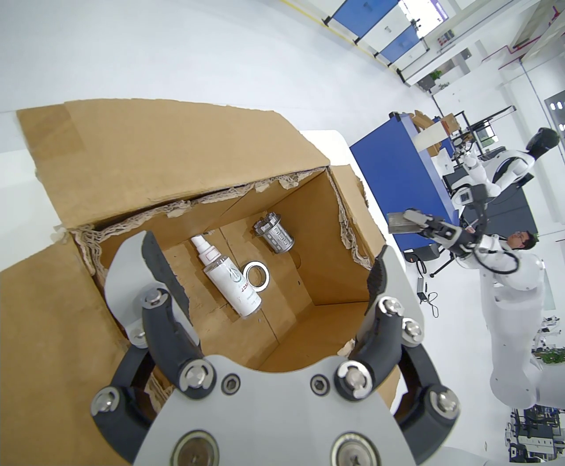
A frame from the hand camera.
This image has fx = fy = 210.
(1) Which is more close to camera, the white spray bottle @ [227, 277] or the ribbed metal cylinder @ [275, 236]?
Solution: white spray bottle
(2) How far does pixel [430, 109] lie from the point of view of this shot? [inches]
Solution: 213.8
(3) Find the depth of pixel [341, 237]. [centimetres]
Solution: 32.7
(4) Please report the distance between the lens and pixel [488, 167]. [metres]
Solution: 1.806
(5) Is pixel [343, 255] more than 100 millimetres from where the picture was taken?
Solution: Yes
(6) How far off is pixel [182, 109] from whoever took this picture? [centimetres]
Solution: 20.2
